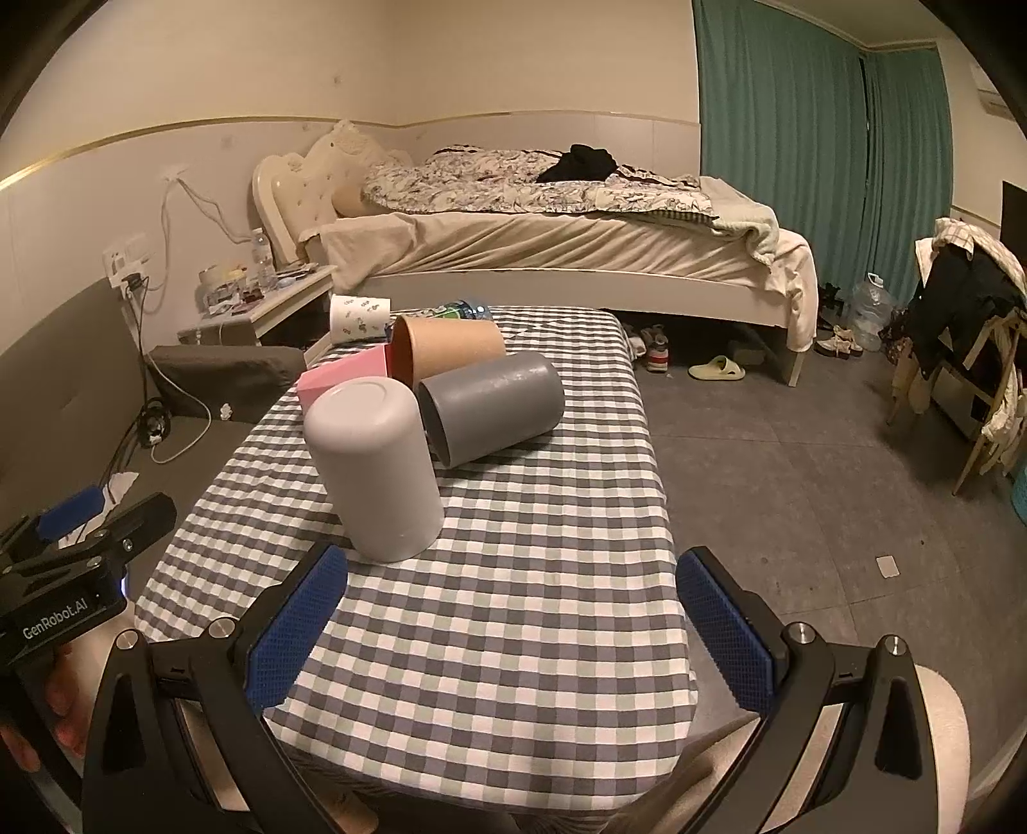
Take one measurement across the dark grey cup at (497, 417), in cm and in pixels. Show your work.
True size ≈ 6.7 cm
Endpoints: (479, 363), (507, 447)
Size in the image = √((507 - 479)² + (447 - 363)²) = 89 px
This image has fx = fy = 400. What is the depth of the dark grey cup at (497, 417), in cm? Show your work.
Distance from the camera = focal length · true size / size in the image = 400 · 6.7 / 89 = 30.1 cm
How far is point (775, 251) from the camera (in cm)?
104.2
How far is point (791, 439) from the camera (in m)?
1.083
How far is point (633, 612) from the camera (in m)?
0.202
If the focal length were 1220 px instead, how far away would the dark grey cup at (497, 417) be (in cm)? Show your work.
Distance from the camera = focal length · true size / size in the image = 1220 · 6.7 / 89 = 91.8 cm
